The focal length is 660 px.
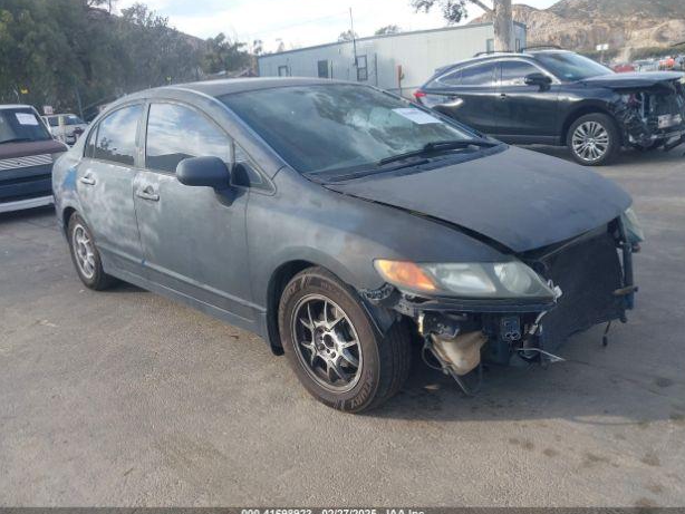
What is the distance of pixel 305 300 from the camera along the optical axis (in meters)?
3.41

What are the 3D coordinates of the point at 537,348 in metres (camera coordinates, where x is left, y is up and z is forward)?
(-0.93, -0.44, 3.15)

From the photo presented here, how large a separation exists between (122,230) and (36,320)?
3.73ft

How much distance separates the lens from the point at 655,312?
4.36m

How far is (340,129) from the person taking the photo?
4048mm

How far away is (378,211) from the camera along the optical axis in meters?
3.19

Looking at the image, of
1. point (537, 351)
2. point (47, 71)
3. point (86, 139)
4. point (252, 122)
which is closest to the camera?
point (537, 351)

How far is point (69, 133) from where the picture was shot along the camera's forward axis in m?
23.0

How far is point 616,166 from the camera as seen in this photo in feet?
31.8

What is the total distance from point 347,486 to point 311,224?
4.12 feet

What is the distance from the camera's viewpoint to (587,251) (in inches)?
136

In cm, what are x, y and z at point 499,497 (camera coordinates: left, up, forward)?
(-64, -98, 270)

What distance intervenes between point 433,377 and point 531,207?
1.11 m

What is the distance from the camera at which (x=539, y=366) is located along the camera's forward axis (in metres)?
3.54

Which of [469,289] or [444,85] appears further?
[444,85]

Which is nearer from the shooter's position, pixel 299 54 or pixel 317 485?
pixel 317 485

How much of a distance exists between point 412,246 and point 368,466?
1.01 metres

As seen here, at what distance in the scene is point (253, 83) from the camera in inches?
176

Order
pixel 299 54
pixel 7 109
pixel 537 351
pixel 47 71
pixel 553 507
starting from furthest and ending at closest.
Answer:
1. pixel 299 54
2. pixel 47 71
3. pixel 7 109
4. pixel 537 351
5. pixel 553 507

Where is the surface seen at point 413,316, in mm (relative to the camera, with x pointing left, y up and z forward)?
(-318, -265, 2970)

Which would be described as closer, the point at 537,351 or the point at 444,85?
the point at 537,351

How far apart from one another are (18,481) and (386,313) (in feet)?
6.18

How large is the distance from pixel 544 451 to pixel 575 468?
167mm
